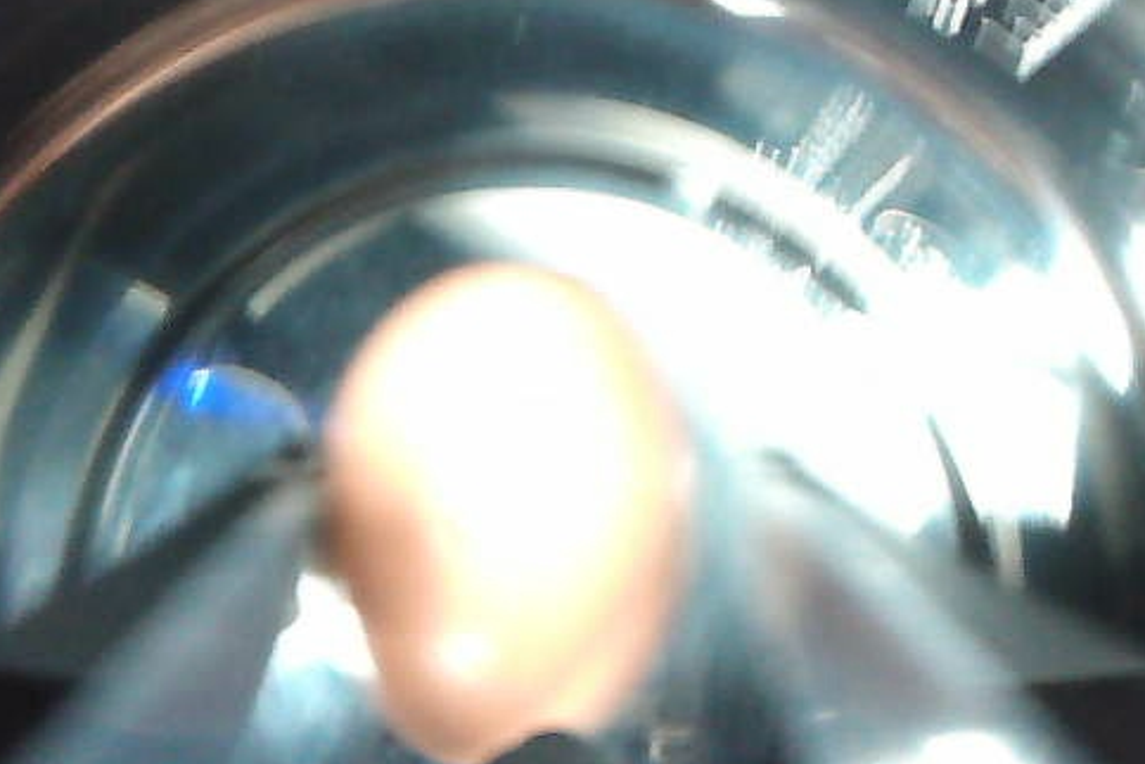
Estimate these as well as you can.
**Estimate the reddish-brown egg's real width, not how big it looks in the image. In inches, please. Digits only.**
1.8

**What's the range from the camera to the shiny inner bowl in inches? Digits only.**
6.8

